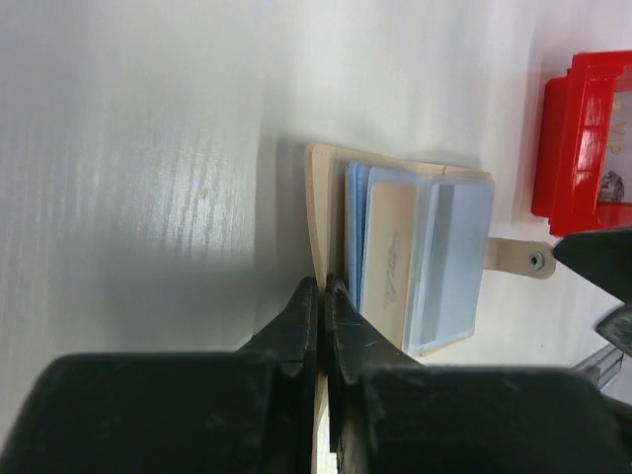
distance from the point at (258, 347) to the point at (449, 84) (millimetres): 177
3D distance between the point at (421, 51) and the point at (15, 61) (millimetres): 157
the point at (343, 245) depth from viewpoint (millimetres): 151
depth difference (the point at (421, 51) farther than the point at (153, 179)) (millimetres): 71
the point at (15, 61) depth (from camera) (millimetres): 86
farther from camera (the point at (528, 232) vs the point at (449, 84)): point at (528, 232)
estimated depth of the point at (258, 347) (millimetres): 81
